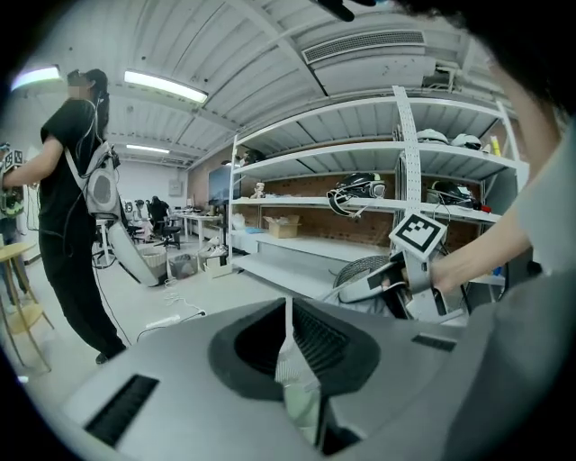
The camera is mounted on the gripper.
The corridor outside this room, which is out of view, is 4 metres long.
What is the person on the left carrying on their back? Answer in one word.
Backpack
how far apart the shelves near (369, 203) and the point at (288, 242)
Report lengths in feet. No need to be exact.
They're about 3 feet apart.
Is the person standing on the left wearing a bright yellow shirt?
No, the person on the left is wearing a black shirt.
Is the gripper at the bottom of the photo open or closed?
The gripper looks closed.
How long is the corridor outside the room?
The corridor is 4 metres long.
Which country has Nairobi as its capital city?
Nairobi is the capital city of Kenya.
